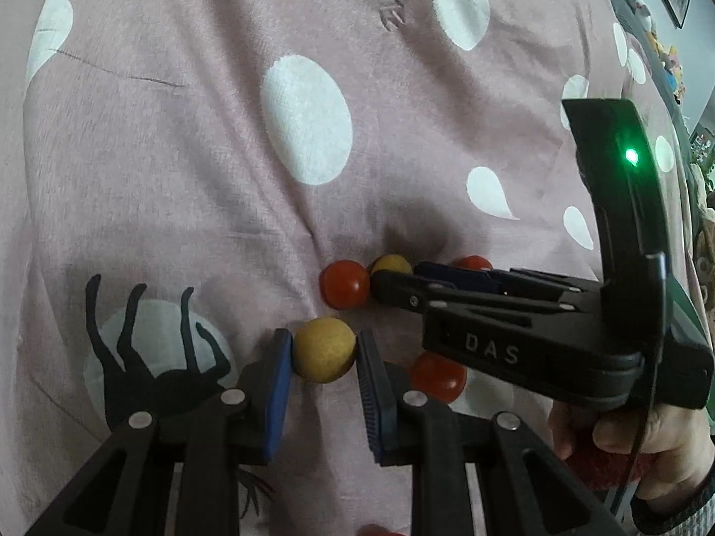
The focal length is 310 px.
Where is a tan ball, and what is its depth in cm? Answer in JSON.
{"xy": [322, 342], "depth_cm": 10.6}
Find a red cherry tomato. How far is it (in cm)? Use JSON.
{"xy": [437, 376], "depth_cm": 14.0}
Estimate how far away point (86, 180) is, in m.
0.095
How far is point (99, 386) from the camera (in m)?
0.085
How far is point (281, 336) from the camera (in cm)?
11.1
